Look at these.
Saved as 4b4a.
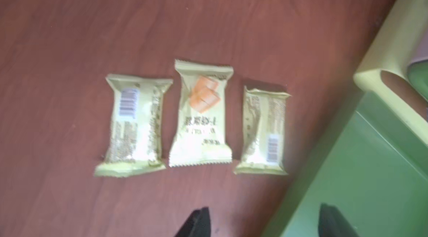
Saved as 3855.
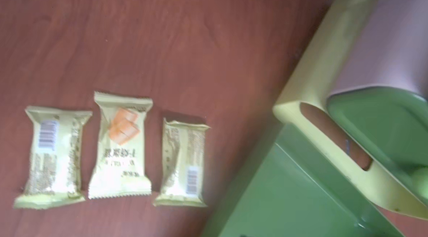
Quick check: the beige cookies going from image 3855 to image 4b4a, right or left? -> right
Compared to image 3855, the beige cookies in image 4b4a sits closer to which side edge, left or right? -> right
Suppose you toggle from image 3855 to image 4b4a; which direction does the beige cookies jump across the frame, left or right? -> right
